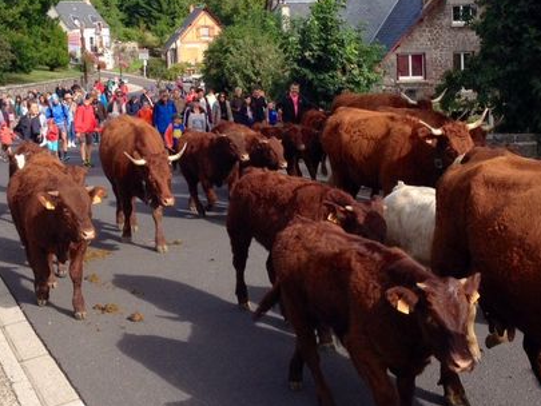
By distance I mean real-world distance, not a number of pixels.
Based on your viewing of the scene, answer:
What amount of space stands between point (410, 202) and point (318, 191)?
115cm

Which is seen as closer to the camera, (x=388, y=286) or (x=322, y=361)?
(x=388, y=286)

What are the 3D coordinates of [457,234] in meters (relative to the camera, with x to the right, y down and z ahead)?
(1.32, 0.22, 6.07)

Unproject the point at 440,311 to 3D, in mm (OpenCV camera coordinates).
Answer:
(975, 625, 4958)

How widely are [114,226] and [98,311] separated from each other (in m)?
4.50

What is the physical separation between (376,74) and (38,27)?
112 ft

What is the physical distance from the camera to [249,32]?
2790cm

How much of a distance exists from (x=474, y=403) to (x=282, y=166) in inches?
302

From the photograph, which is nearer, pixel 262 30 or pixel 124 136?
pixel 124 136

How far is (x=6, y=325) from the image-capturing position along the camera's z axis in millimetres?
8757

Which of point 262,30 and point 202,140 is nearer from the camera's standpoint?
point 202,140

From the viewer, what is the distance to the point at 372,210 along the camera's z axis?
765 centimetres

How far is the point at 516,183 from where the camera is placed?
559 centimetres

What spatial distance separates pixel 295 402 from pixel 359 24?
55.5 feet

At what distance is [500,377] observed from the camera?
6.82 m

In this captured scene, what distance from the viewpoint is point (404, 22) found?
43349mm

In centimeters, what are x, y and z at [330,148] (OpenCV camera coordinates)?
(89, -80, 1267)

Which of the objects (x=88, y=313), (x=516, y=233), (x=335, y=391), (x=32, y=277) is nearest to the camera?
(x=516, y=233)

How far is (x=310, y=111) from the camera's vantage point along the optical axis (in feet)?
55.1

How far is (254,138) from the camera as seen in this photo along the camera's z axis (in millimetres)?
13972

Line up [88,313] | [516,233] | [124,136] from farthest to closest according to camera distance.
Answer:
1. [124,136]
2. [88,313]
3. [516,233]

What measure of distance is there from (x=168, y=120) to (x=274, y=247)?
43.2ft

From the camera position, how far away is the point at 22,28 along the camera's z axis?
161 ft
